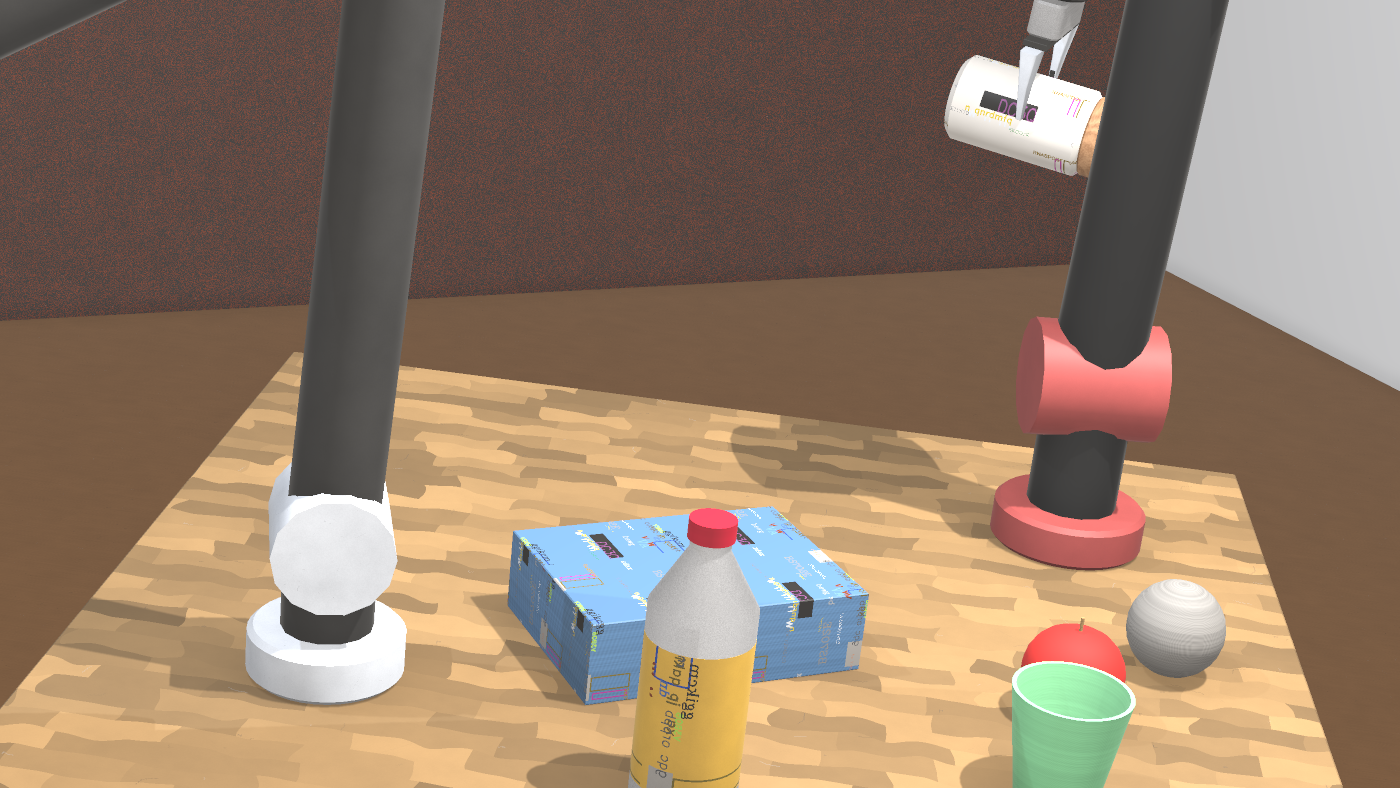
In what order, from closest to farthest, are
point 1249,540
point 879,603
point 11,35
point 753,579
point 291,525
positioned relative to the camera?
point 11,35 < point 291,525 < point 753,579 < point 879,603 < point 1249,540

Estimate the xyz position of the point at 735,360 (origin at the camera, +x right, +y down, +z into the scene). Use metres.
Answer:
(0.078, -0.074, 4.851)

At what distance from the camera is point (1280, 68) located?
17.736 feet

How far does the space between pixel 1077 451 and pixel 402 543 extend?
54.4 cm

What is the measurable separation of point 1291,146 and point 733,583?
435.6 cm

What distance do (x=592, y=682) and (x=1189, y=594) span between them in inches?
17.47

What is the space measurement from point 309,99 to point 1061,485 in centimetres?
322.9

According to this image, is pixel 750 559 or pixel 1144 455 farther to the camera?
pixel 1144 455

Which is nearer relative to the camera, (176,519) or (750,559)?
(750,559)

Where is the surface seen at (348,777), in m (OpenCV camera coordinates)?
(-0.220, 0.240, 1.383)

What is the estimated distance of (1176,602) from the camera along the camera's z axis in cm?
159.6

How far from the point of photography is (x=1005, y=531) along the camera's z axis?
181.3cm

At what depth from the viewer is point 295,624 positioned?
1470mm

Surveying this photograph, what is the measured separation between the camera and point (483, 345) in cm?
477.6

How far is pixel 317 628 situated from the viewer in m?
1.464

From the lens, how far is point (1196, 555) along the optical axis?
184.4cm

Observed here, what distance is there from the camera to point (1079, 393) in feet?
5.740
